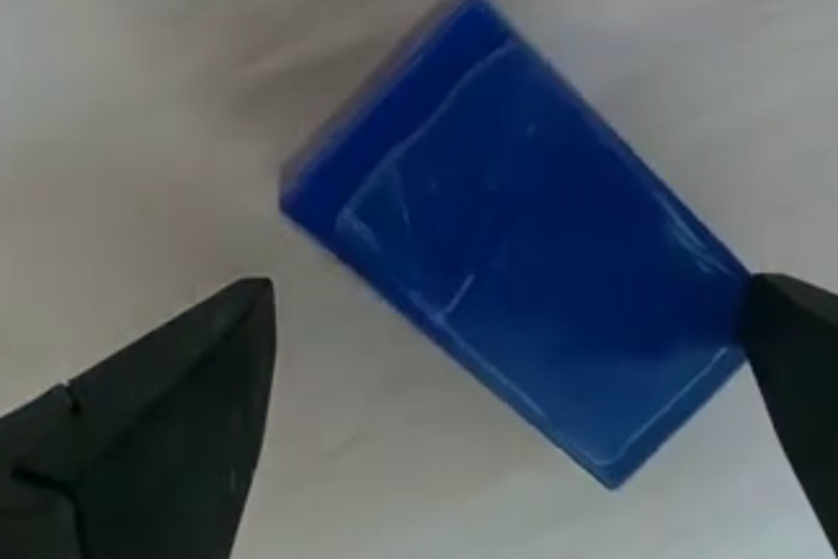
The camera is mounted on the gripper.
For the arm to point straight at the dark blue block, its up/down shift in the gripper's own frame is 0.4 inches up.
